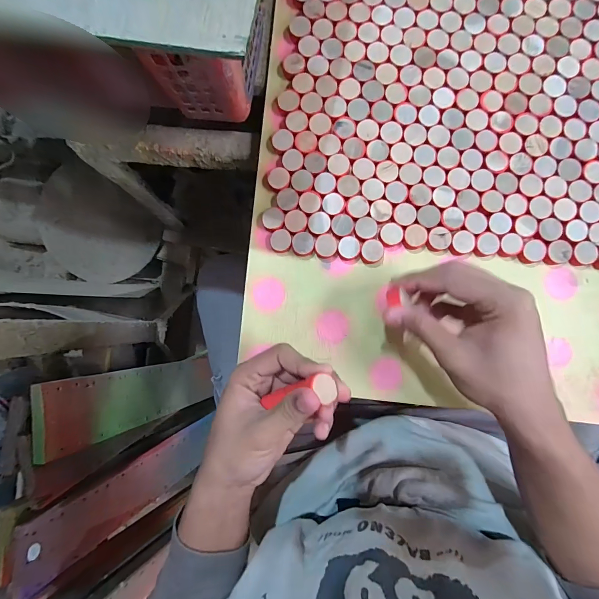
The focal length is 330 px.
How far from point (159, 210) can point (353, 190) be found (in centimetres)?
37.1

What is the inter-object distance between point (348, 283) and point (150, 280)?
77.4 centimetres

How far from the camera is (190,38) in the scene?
0.159 m

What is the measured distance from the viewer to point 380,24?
329 millimetres

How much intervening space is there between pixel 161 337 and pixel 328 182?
0.577 m

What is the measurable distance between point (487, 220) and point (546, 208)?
0.187ft

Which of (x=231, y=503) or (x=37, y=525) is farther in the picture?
(x=37, y=525)

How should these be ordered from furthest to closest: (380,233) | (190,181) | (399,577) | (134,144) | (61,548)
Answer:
(190,181) > (61,548) > (134,144) > (380,233) > (399,577)

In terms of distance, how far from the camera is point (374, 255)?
318 millimetres

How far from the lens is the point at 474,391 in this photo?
0.736 feet

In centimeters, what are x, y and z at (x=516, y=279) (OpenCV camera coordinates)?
(21.1, -1.9, 32.1)

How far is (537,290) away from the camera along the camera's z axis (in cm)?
32.3

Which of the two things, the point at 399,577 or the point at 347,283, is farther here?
the point at 347,283

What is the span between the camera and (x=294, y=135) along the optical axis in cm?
32.7

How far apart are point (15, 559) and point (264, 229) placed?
0.481m

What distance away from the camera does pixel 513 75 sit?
32.0 centimetres

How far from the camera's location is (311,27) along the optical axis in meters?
0.331

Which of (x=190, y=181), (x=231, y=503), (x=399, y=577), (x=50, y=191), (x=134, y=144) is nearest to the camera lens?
(x=399, y=577)

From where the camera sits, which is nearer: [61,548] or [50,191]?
[61,548]

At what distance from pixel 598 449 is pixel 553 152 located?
1.270ft

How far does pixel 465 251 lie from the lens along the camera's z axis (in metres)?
0.314

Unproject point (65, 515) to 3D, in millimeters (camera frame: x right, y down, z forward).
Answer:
(-308, 284, 434)

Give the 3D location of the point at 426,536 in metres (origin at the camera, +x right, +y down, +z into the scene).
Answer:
(0.109, 0.204, 0.283)
